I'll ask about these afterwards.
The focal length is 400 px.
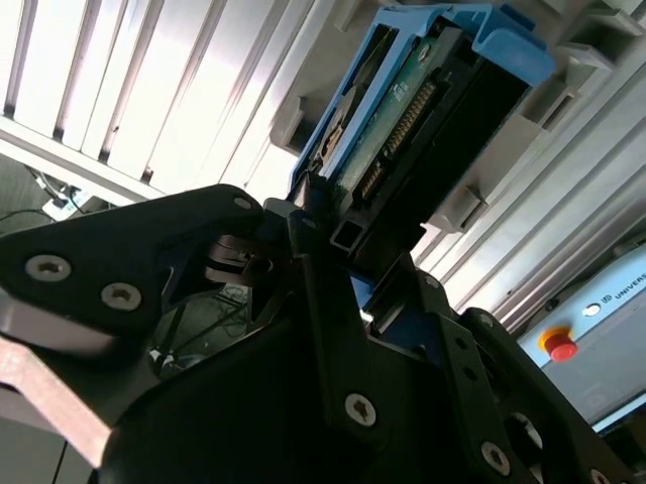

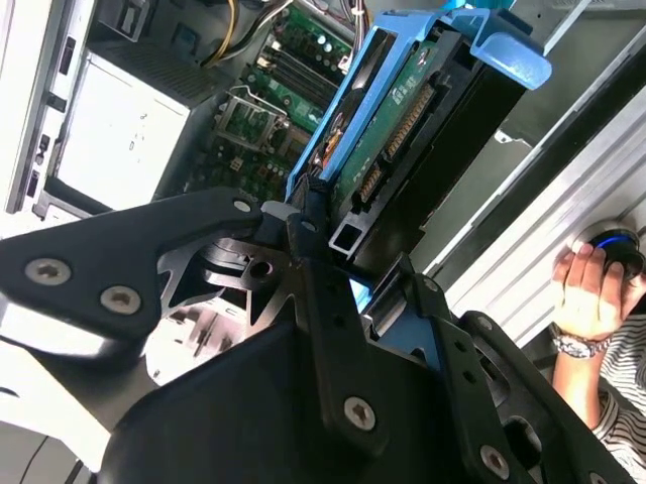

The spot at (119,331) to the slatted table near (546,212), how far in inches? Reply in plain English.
My estimate is 21.3 in.
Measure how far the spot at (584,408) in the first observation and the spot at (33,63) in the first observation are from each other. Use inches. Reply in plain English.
Approximately 27.8 in.
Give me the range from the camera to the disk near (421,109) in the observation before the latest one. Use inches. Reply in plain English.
Approximately 4.2 in.
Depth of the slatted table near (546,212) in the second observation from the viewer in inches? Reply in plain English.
19.7 in or so.
